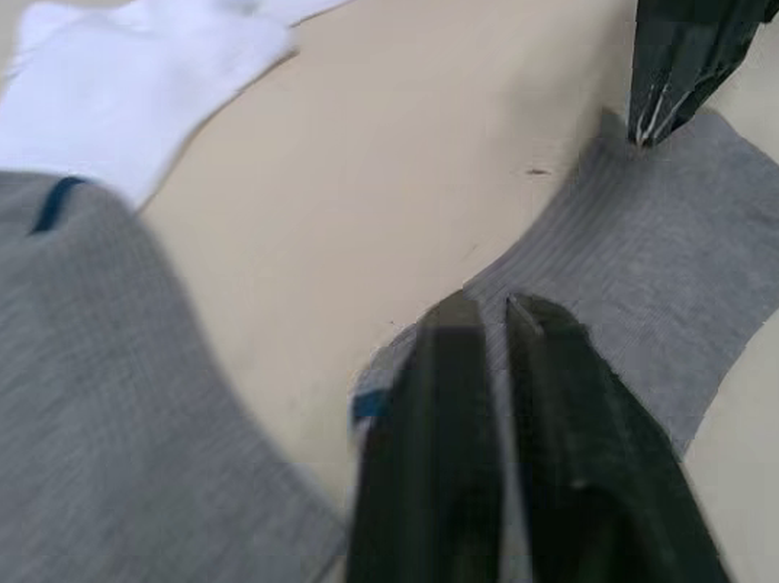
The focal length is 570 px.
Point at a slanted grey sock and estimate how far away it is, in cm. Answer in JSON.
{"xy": [673, 247], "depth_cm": 18.8}
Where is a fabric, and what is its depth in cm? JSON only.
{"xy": [128, 485], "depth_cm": 14.1}
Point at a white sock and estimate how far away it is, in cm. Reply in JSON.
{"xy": [109, 93], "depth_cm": 26.0}
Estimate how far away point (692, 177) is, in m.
0.208
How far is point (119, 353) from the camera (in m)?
0.167
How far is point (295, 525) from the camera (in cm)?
13.6
